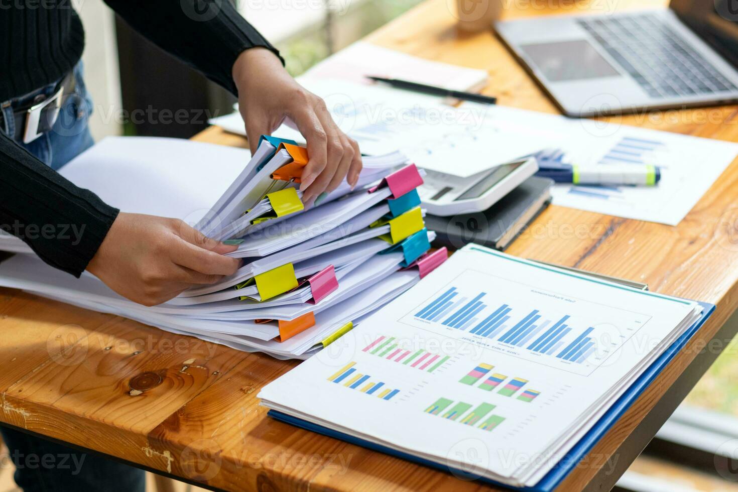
how long the belt buckle @ column 37, row 116 is?
1) 30 mm
2) 59 mm
3) 117 mm
4) 15 mm
-> 2
From where this photo was taken, how far away is the calculator @ column 472, row 188?
1) 215 mm
2) 463 mm
3) 1001 mm
-> 3
Tell me the distance from the viewpoint to the black pen @ column 435, row 90.
1) 1246 mm
2) 785 mm
-> 1
How long do you think the black pen @ column 435, row 90 is?
1) 231 mm
2) 375 mm
3) 142 mm
4) 609 mm
-> 3
Could you figure out which of the pink binder clip @ column 400, row 181 and the highlighter pen @ column 602, row 174 is farther away?
1) the highlighter pen
2) the pink binder clip
-> 1
Say the depth of the belt buckle @ column 37, row 116.
1) 444 mm
2) 671 mm
3) 1013 mm
-> 3
